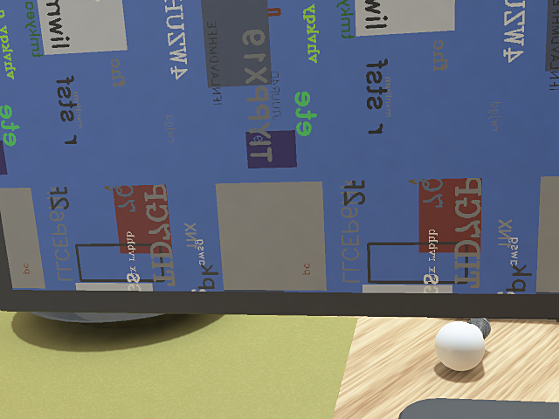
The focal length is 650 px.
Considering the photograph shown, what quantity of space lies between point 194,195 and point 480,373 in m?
0.254

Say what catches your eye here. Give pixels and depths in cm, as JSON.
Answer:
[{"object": "bulb", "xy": [462, 343], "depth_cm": 42.2}]

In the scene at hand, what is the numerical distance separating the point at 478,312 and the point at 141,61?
0.597 ft

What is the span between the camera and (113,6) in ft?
0.898

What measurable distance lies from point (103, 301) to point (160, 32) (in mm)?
129

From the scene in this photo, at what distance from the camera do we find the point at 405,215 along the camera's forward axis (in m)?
0.275

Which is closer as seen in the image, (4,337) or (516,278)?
(516,278)

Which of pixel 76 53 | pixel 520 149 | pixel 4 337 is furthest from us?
pixel 4 337

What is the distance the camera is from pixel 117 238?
0.300 m

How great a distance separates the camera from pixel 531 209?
265 millimetres

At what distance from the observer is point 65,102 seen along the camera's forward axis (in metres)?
0.288

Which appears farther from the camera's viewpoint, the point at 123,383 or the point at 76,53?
the point at 123,383

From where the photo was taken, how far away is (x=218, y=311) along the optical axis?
30.0 cm

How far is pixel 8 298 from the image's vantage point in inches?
12.50

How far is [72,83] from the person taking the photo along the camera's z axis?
285mm

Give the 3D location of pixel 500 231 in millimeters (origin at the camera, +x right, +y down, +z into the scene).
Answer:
(93, 9, 270)

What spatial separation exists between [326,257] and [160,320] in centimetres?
29.1

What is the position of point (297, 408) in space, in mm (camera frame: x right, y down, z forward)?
(11, 124, 402)
